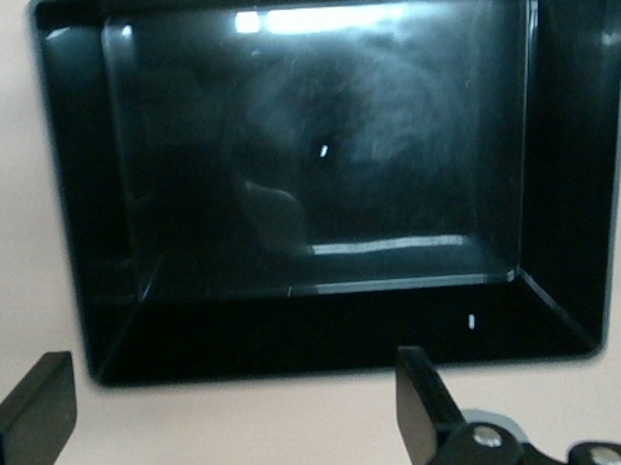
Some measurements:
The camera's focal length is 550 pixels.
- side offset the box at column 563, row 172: 20.3 cm right.
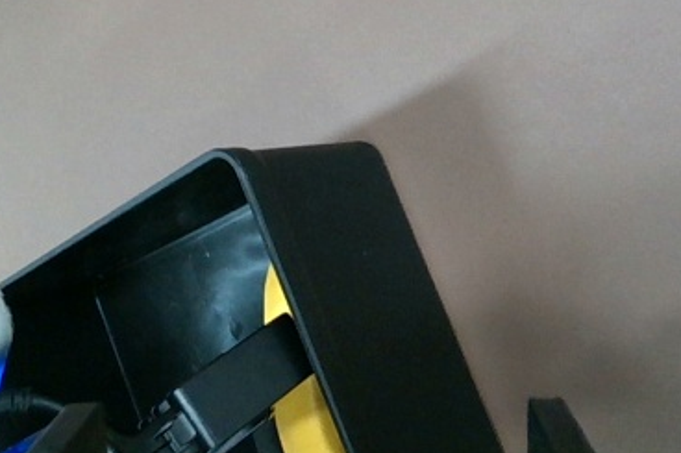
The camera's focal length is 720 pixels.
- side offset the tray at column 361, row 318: 1.0 cm right.
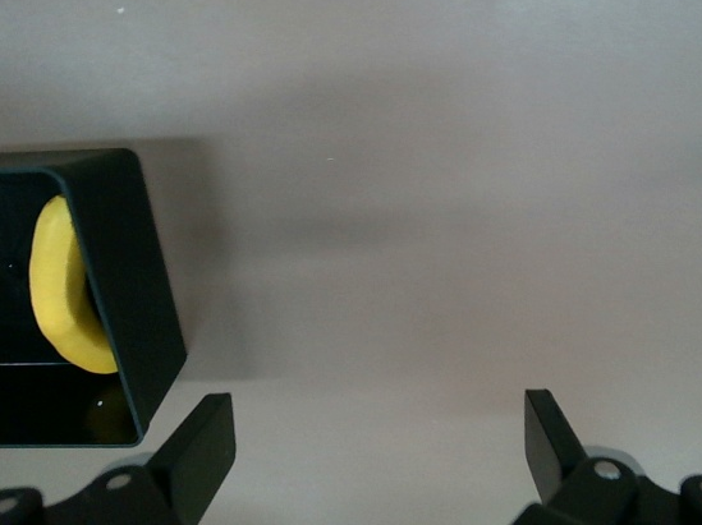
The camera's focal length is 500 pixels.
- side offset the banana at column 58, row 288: 30.3 cm left.
